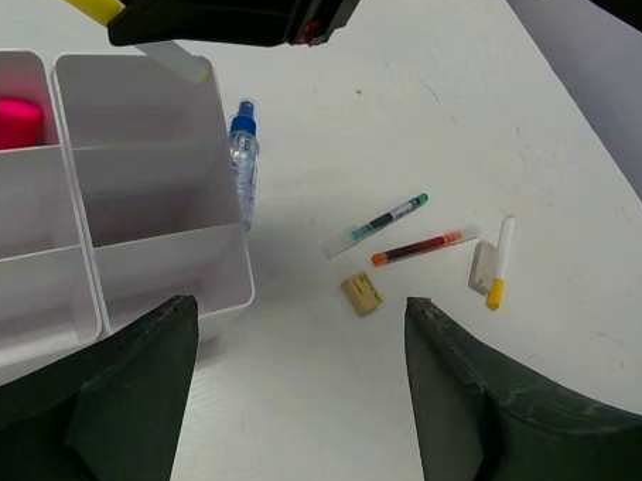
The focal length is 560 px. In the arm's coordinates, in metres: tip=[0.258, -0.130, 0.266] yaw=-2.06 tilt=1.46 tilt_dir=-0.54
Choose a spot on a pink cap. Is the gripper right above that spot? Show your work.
Pink cap: at (16, 119)
Where the gripper would land: (131, 468)
Gap right in the image ≈ -0.110 m
Gap up in the image ≈ 0.154 m
Image right, in the arm's axes = (cos(yaw), sin(yaw)) = (cos(-2.06), sin(-2.06)) = (-0.470, -0.883)
Image up, in the arm's axes = (-sin(yaw), cos(yaw)) = (0.883, -0.470)
Move = gap right · image right + gap up · image up = -0.110 · (-0.470, -0.883) + 0.154 · (0.883, -0.470) = (0.188, 0.025) m
New position = tip + move = (0.258, -0.130) + (0.188, 0.025) = (0.446, -0.105) m
Length of the move = √(0.188² + 0.025²) = 0.190 m
Lined up (within 0.02 m)? 0.190 ≥ 0.02, so no
